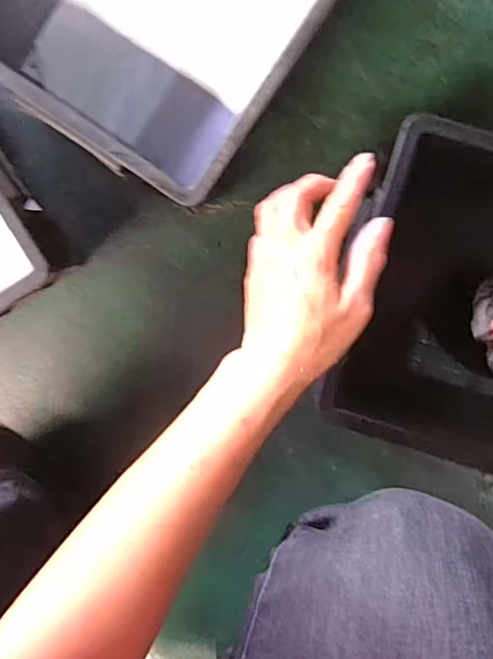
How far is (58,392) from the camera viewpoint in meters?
0.557

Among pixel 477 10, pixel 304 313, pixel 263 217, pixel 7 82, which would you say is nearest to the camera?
pixel 304 313

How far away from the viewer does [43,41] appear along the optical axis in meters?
0.474

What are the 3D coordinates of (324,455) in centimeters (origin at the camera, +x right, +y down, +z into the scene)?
(7.5, 12.1, 56.7)

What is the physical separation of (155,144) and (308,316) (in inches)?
11.24

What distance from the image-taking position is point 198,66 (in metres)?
0.493

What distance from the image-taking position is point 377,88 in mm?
505

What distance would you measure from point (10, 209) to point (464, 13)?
451mm

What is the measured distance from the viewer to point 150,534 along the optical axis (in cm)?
28.6

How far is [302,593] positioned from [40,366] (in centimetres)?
38.1

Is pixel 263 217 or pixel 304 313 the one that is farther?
pixel 263 217

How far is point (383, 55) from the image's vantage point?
50.2 cm

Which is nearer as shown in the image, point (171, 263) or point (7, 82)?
point (7, 82)

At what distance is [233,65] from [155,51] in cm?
7.7

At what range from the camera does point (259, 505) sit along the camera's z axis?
1.857 ft

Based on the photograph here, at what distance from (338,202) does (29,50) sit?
13.94 inches

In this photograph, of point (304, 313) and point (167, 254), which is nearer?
point (304, 313)

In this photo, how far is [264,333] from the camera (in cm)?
33.5

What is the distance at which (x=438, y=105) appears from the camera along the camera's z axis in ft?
1.616

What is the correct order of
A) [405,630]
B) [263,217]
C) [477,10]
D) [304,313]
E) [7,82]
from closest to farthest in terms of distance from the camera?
[405,630]
[304,313]
[263,217]
[7,82]
[477,10]

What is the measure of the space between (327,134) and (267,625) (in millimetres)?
411

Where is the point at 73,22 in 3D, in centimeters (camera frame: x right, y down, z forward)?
(-16.8, -29.8, 47.3)

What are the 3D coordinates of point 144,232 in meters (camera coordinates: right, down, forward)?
(-0.104, -0.101, 0.523)
